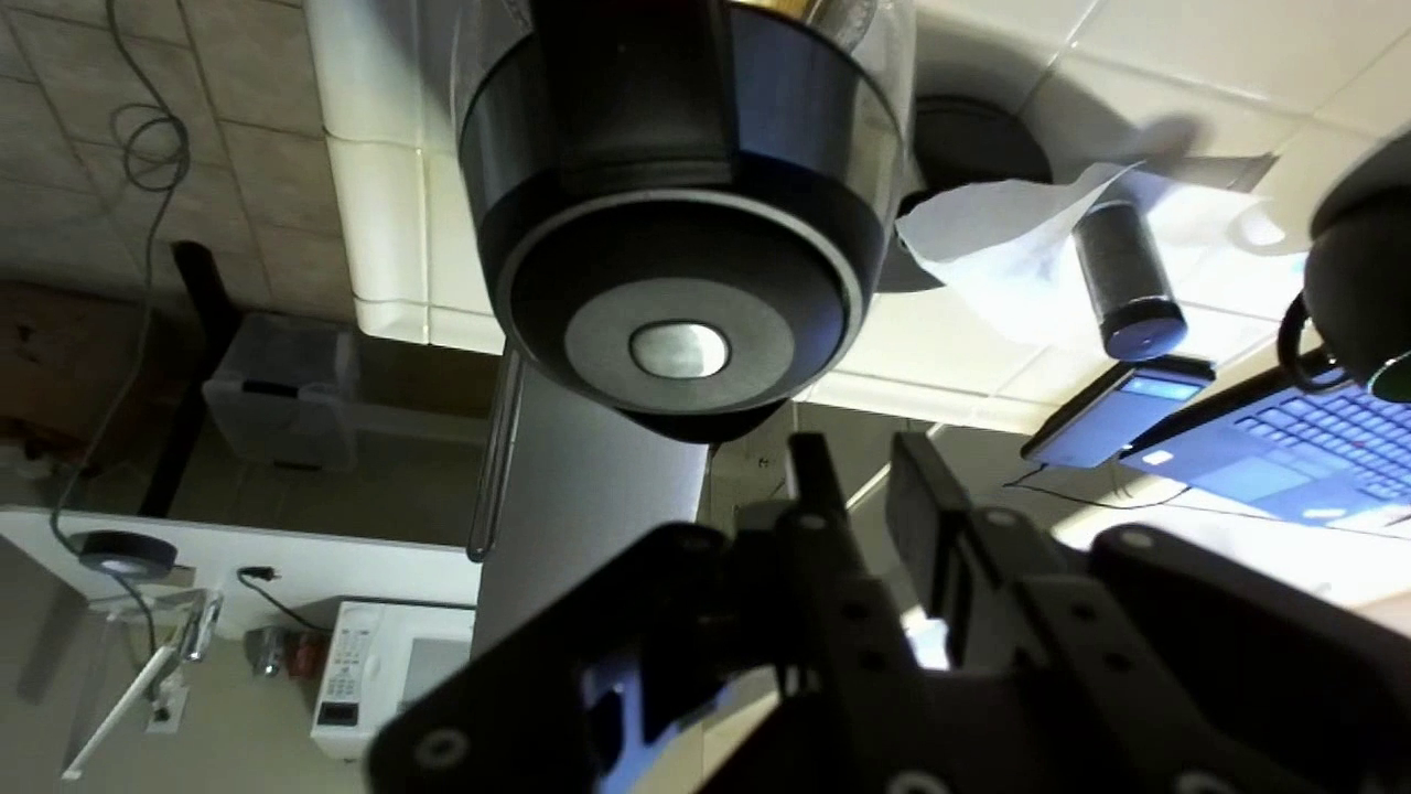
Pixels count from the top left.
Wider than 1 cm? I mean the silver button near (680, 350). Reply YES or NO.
YES.
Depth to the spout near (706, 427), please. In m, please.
Approx. 0.272 m.
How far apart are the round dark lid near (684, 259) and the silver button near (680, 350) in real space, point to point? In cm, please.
Approx. 3.5 cm.
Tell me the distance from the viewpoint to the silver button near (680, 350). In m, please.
Approx. 0.223 m.
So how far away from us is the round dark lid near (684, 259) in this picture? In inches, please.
Approx. 7.7 in.
